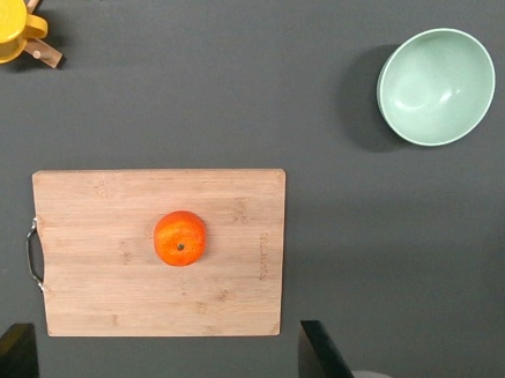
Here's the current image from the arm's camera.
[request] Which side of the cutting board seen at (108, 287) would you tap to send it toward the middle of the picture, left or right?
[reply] left
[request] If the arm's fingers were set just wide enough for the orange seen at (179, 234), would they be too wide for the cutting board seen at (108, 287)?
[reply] no
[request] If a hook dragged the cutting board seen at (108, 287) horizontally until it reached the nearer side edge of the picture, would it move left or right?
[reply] left
